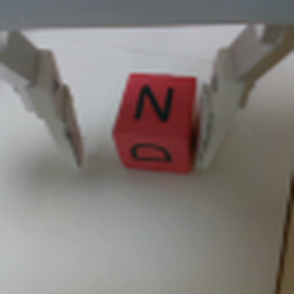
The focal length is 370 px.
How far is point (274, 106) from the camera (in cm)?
19.9
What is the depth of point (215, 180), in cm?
18.0
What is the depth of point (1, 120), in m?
0.22
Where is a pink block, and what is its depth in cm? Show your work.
Position in the image: (148, 120)
Edges: (151, 168), (156, 73)
Size in pixels = sqrt((156 - 151)^2 + (168 - 73)^2) = 95 px
True size: about 4.4 cm
Depth = focal length * true size / size in pixels = 370 * 4.4 / 95 = 17.1 cm
